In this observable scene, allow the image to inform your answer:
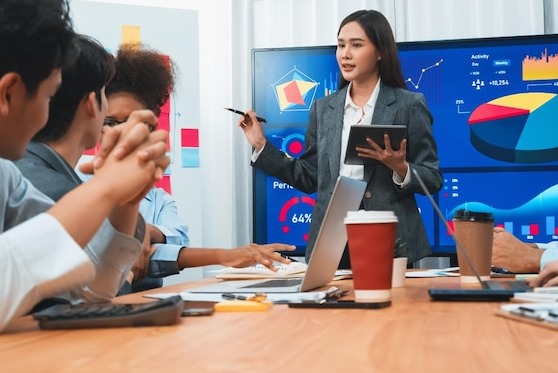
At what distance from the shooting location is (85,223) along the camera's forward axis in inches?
32.3

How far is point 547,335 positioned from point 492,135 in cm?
304

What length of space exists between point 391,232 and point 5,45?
58cm

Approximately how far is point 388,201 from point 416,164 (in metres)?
0.18

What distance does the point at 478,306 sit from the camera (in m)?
0.99

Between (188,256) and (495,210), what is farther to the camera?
(495,210)

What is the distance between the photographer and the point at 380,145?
102 inches

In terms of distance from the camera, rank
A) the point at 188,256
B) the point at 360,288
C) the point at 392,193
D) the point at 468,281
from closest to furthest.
the point at 360,288
the point at 468,281
the point at 188,256
the point at 392,193

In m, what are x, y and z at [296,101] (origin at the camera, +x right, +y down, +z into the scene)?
(0.09, -0.44, 3.79)

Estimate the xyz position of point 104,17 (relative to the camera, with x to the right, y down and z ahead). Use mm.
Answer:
(-856, -829, 3625)

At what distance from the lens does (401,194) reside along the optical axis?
280 centimetres

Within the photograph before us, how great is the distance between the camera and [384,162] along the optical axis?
2612 millimetres

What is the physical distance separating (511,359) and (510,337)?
13 centimetres

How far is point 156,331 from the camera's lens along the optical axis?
76 centimetres

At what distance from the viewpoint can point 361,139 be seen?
2.56 meters

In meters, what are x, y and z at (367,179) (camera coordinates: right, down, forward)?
(0.34, -0.03, 2.84)

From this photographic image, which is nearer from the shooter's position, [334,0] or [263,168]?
[263,168]

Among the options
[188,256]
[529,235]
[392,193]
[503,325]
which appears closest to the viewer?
[503,325]

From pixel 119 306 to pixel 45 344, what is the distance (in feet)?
0.50

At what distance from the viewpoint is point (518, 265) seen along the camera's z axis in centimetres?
172

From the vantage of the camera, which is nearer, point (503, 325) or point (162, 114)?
point (503, 325)

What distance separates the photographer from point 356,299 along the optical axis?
3.70 feet

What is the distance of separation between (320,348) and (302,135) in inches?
126
